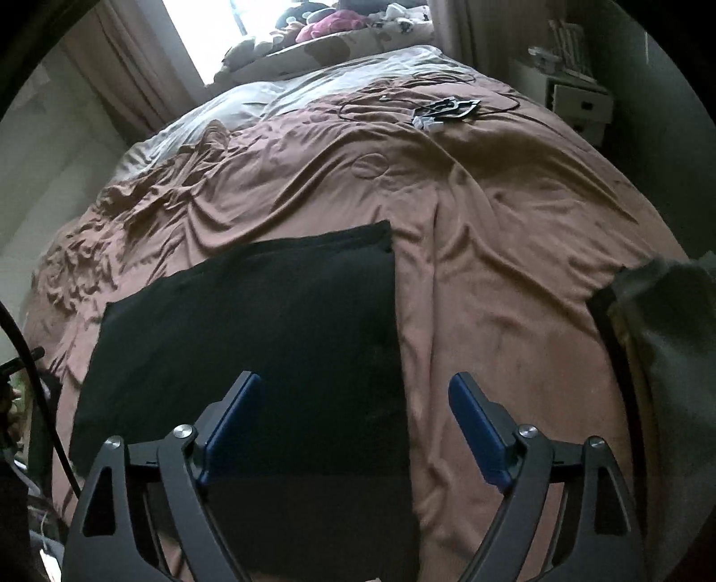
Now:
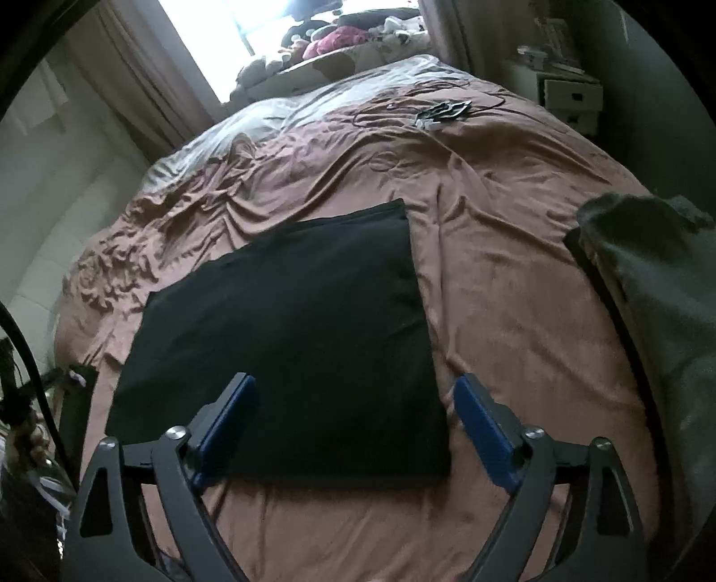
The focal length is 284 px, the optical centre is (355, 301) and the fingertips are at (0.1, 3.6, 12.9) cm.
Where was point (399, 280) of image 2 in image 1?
[377, 344]
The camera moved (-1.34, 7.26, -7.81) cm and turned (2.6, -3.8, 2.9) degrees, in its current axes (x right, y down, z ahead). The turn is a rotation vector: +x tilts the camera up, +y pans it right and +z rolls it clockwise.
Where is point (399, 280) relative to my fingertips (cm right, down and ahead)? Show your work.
Match in image 1: (377, 344)
Lens distortion: small
Without the rotation = (377, 344) rotated by (-2.6, 3.8, -2.9) degrees = (399, 356)
Disparity in y = 356 − 280 = 76 px
Pixels from centre = 356 − 301 = 55 px
Depth = (focal length × move down − pixels from centre × move ahead) / disparity = (284 × 7.26 − 55 × (-7.81)) / 76 = (2061.84 − (-429.55)) / 76 = 2491.39 / 76 = 32.8 cm
Right of the camera ≈ 5.1 cm
Down from the camera ≈ -2.6 cm
Offset = (right, down, depth) − fingertips = (5.1, -2.6, 32.8) − (0.1, 3.6, 12.9) = (5.0, -6.2, 19.9) cm
Would the fingertips close on that exact spot? no
